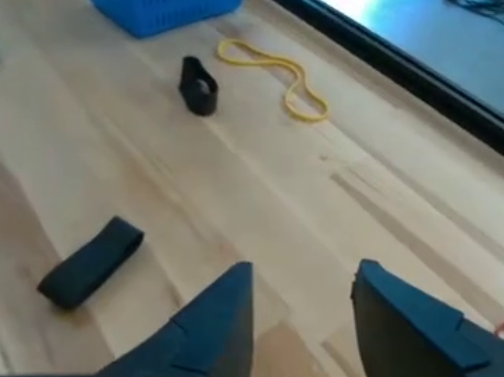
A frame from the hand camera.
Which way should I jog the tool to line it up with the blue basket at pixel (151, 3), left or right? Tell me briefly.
Should be left.
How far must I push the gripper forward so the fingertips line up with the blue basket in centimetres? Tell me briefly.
Around 33.4 centimeters forward.
